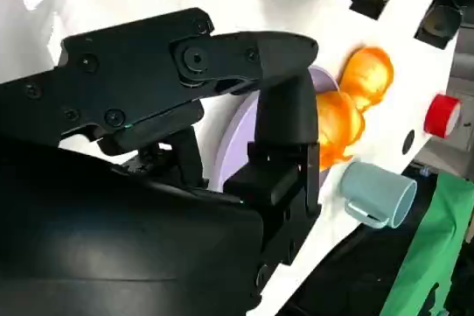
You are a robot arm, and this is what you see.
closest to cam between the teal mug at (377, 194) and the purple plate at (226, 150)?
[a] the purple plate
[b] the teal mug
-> [a]
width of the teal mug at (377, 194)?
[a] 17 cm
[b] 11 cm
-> [b]
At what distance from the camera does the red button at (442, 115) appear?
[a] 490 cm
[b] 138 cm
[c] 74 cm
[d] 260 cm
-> [c]
